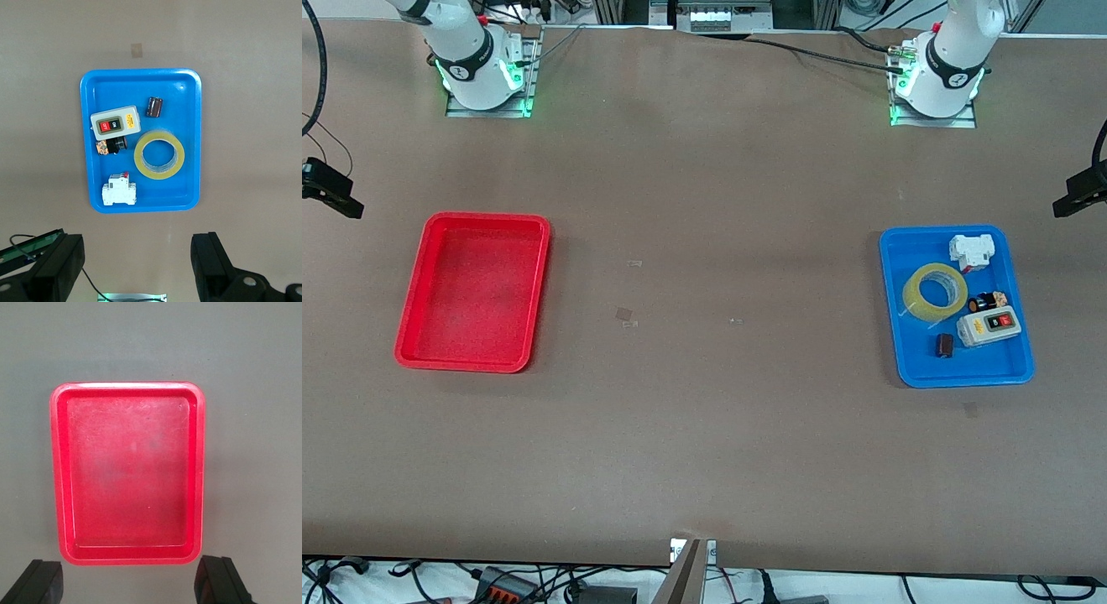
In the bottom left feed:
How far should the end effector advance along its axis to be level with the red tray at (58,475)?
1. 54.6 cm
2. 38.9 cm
2
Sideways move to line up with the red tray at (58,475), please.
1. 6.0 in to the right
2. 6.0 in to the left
2
